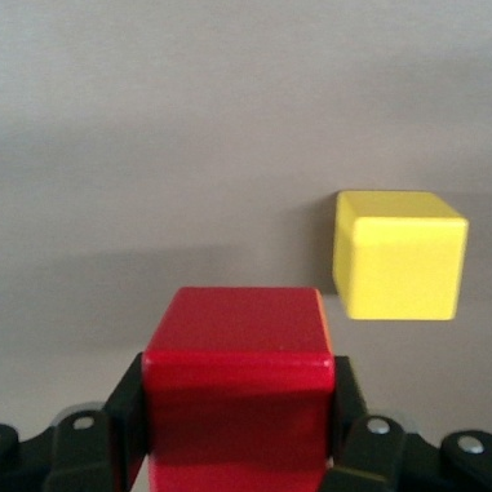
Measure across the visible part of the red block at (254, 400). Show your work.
Real span ≈ 4.8 cm
Edge pixels: (145, 400), (332, 400)
Span in the image = 332 - 145 = 187 px
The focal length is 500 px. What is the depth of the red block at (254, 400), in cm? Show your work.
Distance = focal length × real span / span in the image = 500 × 4.8 / 187 = 12.8 cm
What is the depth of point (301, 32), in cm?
24.3
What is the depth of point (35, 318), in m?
0.283
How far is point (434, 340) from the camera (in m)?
0.291
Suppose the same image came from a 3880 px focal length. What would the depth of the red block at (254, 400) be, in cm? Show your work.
Distance = focal length × real span / span in the image = 3880 × 4.8 / 187 = 99.6 cm
